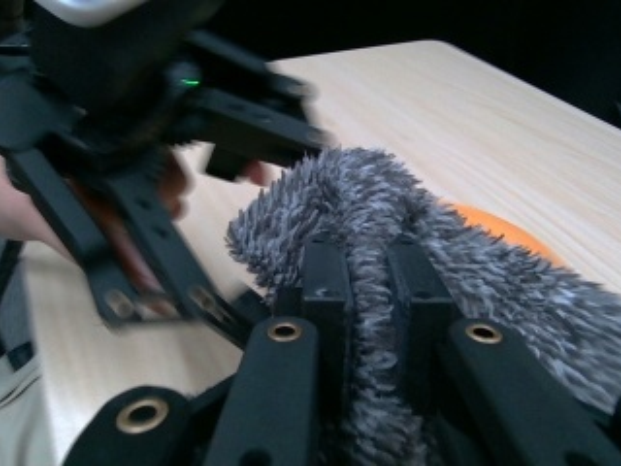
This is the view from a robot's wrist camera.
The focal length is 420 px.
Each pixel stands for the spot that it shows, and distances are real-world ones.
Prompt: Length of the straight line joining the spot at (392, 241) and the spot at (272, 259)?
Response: 28mm

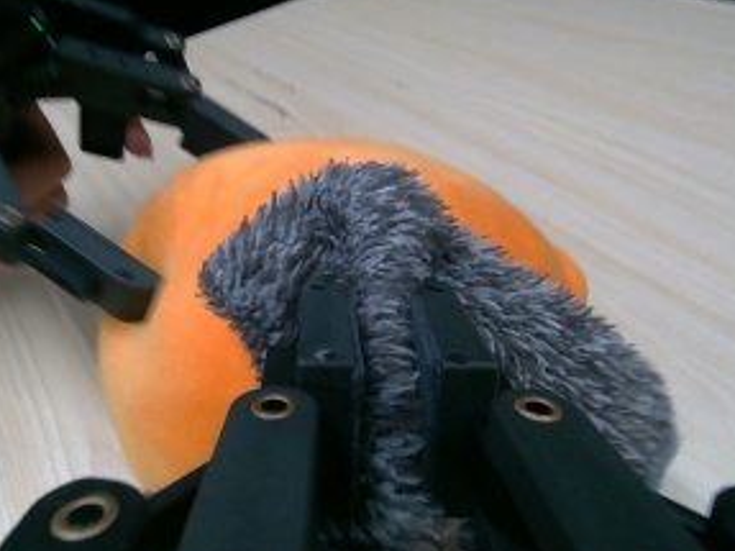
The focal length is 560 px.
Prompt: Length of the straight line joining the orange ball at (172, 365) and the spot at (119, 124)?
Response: 125mm

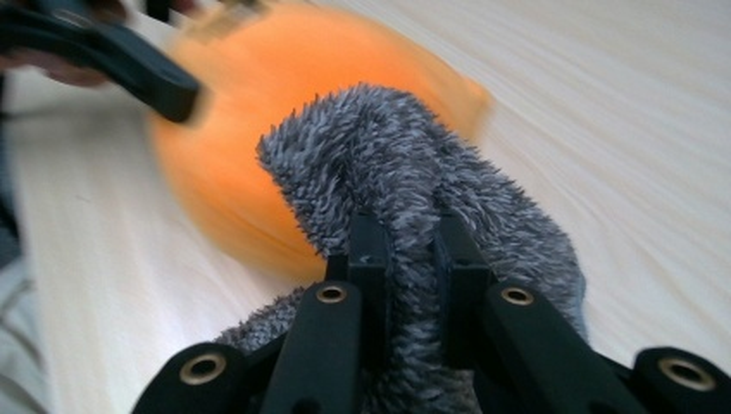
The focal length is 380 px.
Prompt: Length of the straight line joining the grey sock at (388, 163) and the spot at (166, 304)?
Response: 139mm

